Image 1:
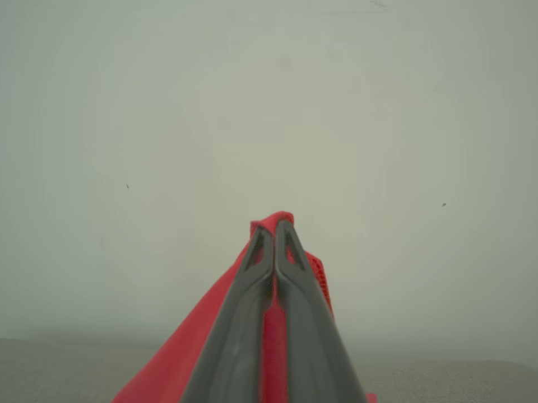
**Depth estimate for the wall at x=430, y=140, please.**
0.452 meters.

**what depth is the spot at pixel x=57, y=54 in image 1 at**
0.506 meters.

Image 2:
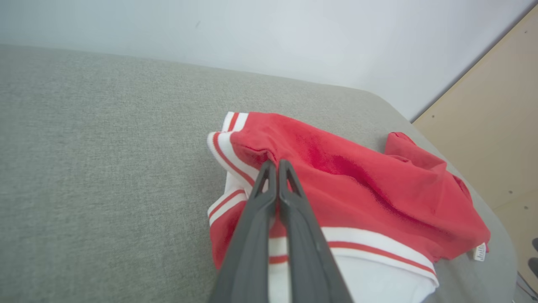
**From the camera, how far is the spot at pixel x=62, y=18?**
0.319 meters.

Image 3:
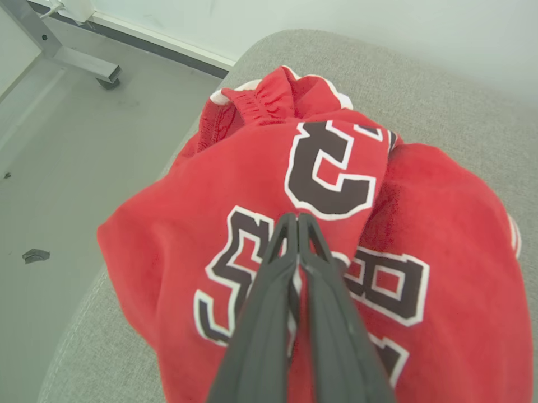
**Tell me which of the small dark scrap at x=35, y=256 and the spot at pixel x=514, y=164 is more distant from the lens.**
The small dark scrap at x=35, y=256.

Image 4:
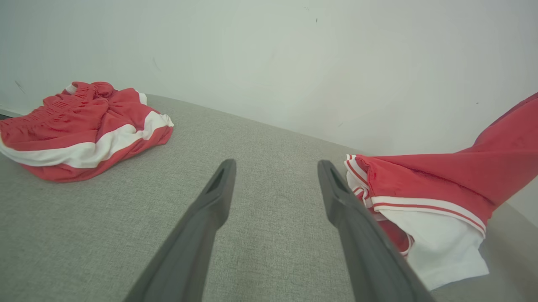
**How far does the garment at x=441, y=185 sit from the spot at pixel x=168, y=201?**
0.343 meters.

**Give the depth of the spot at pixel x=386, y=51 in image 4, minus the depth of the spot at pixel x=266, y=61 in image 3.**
0.249 meters.

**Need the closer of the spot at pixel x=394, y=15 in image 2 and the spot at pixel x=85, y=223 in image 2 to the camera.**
The spot at pixel x=85, y=223 in image 2.

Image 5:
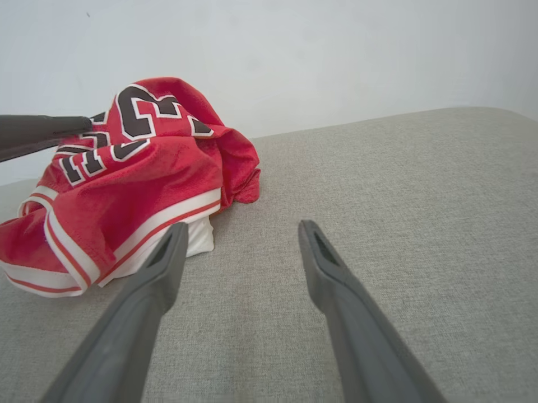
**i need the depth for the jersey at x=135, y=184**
0.188 meters.

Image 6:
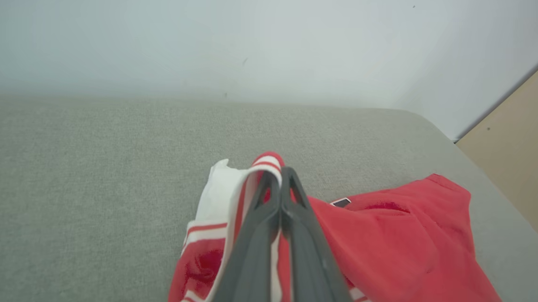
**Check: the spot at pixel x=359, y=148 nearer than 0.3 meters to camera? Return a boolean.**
False

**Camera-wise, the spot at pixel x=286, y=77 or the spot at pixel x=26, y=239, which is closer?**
The spot at pixel x=26, y=239.

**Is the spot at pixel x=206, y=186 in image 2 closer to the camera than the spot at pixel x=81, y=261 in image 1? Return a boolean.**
True

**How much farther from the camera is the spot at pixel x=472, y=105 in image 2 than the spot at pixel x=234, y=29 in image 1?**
0.423 meters.

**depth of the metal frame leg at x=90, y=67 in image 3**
0.650 meters.

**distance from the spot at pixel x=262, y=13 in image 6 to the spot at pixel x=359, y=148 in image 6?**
0.330 meters.

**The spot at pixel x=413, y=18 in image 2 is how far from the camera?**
0.625 meters.

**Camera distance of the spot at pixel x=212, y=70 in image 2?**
0.320 meters.

